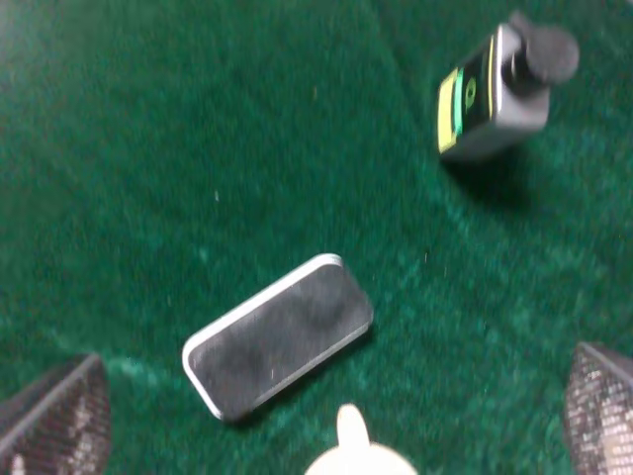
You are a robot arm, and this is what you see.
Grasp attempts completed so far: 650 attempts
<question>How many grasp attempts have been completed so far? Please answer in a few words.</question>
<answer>650 attempts</answer>
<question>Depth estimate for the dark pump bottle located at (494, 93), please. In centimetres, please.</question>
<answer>roughly 37 cm</answer>
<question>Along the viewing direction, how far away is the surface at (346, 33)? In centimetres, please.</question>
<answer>roughly 46 cm</answer>
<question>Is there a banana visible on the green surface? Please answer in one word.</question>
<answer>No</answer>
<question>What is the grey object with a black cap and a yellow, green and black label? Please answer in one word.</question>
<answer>Bottle</answer>
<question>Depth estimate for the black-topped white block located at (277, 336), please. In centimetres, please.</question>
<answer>roughly 40 cm</answer>
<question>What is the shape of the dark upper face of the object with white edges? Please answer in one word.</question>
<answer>Rectangle</answer>
